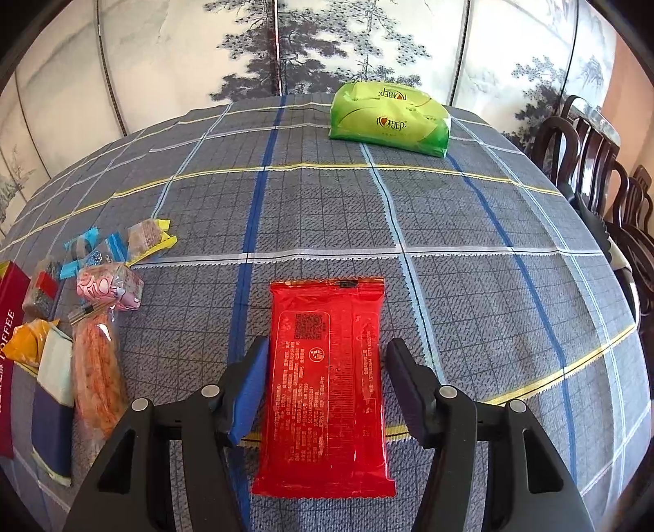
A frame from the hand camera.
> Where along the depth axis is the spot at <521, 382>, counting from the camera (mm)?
Maybe 109 mm.
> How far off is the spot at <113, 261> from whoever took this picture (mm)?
Around 144 mm.
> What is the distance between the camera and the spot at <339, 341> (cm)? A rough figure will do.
About 11 cm from the camera.
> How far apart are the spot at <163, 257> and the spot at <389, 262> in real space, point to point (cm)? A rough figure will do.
Best guess: 16 cm.
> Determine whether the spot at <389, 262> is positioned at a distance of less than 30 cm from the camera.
Yes.
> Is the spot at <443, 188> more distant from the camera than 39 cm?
No.
